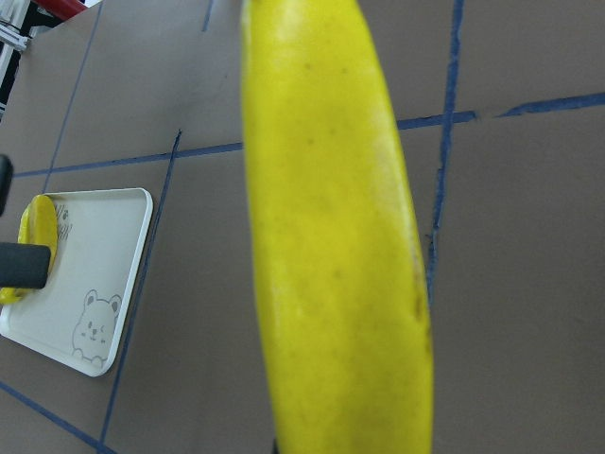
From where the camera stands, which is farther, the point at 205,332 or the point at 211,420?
the point at 205,332

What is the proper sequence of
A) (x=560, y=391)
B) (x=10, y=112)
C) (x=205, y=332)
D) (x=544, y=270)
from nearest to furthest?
(x=560, y=391)
(x=544, y=270)
(x=205, y=332)
(x=10, y=112)

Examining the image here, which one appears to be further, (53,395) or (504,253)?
(53,395)

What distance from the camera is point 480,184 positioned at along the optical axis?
14.20 inches

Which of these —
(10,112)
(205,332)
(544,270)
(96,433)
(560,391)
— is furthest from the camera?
(10,112)

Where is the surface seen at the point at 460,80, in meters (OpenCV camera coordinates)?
(0.143, -0.132, 0.397)

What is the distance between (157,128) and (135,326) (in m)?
0.30

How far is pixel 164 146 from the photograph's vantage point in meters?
0.66

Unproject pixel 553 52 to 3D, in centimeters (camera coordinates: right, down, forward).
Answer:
(20.4, -14.1, 35.5)

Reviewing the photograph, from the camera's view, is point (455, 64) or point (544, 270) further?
point (455, 64)

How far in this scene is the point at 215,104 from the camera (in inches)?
23.99

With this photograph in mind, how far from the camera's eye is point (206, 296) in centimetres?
51.4

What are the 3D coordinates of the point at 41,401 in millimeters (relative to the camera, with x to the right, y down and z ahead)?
(-399, 267, 662)

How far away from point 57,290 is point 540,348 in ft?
2.33

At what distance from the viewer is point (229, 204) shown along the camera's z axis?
53.5 centimetres

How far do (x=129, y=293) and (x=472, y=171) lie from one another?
467 mm

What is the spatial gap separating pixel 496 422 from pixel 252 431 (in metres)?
0.23

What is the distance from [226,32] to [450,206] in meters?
0.45

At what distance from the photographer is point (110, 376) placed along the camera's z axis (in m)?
0.58

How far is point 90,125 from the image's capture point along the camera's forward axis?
2.709 feet

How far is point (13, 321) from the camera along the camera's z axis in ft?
2.57

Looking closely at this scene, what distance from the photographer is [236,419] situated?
44.0 cm

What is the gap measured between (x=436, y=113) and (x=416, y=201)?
0.279 ft
